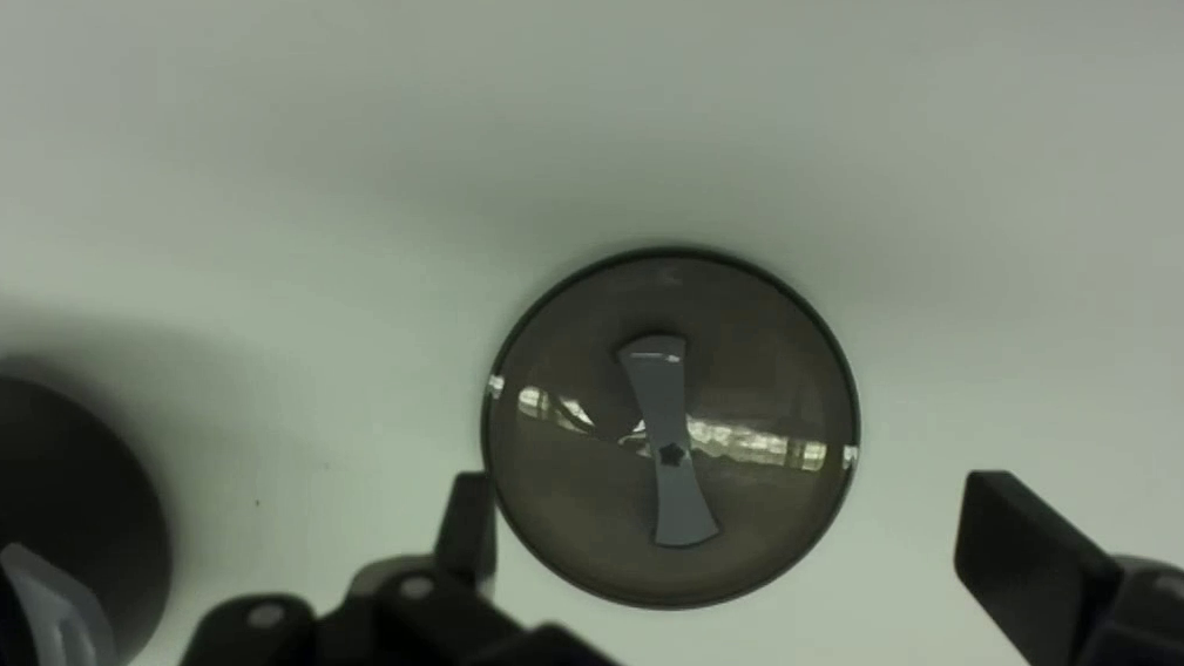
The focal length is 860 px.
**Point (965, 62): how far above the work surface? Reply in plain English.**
It's 0.000 meters up.

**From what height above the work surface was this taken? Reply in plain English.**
It's 0.255 meters up.

